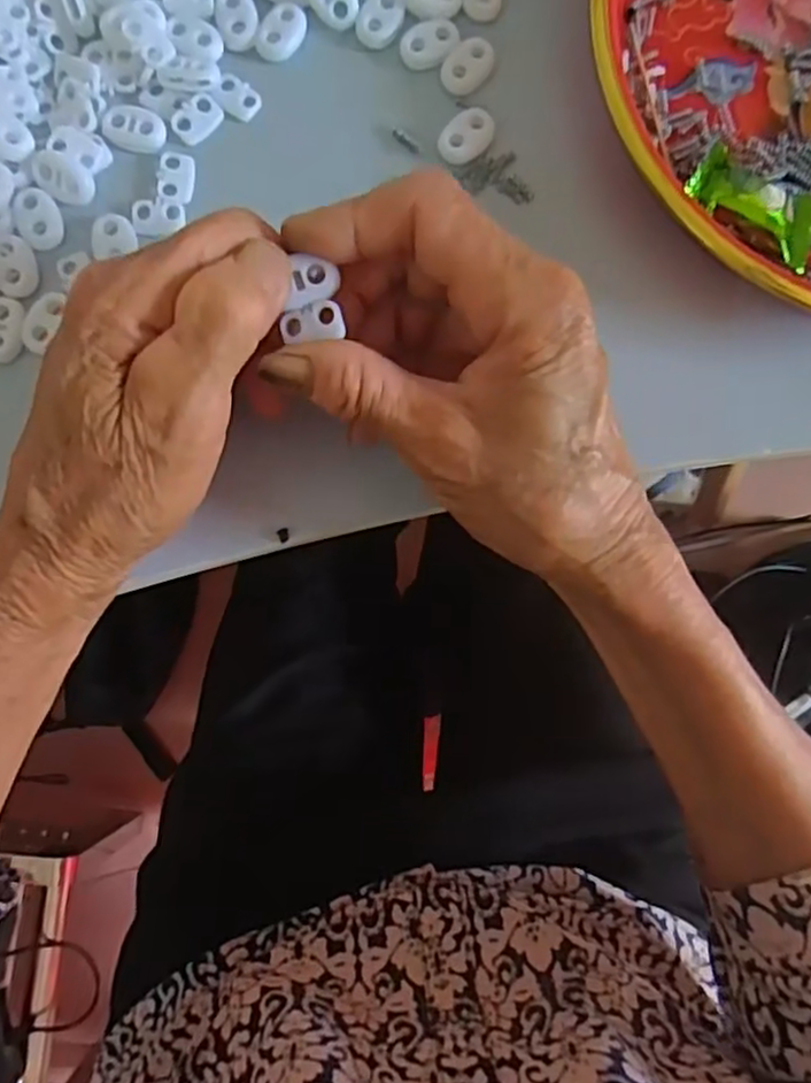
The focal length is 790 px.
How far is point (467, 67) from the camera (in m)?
0.282
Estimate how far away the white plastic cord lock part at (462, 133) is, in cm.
28.2
